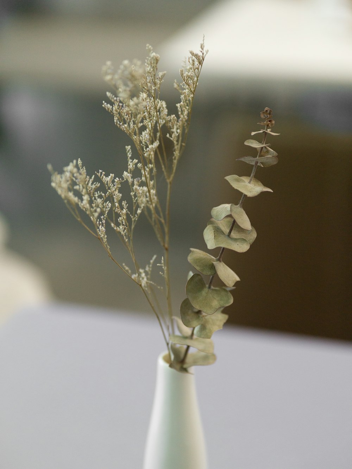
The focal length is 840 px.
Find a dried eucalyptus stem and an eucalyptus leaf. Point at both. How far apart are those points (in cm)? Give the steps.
Dried eucalyptus stem: pixel (221, 237), depth ~ 59.8 cm
Eucalyptus leaf: pixel (206, 295), depth ~ 61.0 cm
Offset in the image plane ~ 4.4 cm
Depth offset = 61.0 - 59.8 = 1.2 cm
Total distance = sqrt(offset in the image plane**2 + depth offset**2) = sqrt(4.4**2 + 1.2**2) = 4.6 cm
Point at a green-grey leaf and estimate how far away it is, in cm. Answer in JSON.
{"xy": [235, 230], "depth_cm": 60.5}
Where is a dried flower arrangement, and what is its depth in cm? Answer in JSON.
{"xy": [147, 202], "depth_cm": 65.1}
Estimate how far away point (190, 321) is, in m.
0.623
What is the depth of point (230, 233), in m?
0.600
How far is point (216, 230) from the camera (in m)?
0.600
